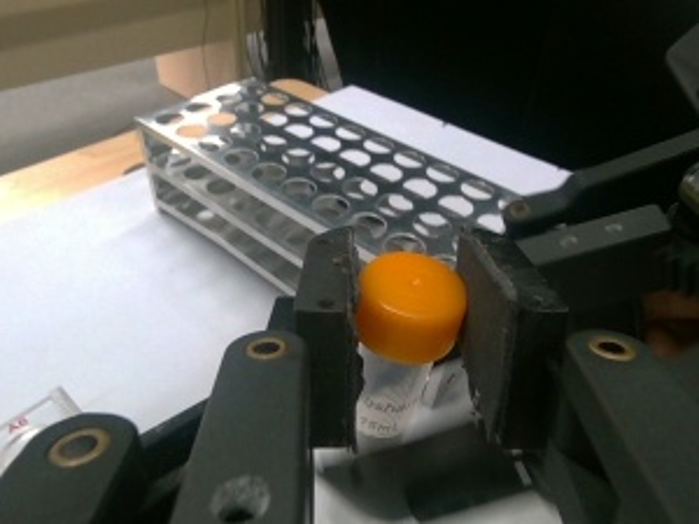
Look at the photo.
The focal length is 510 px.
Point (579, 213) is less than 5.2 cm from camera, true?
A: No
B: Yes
A
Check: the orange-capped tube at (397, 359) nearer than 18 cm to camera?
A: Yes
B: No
A
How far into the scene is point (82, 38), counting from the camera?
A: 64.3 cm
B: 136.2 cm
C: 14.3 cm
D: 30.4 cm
B
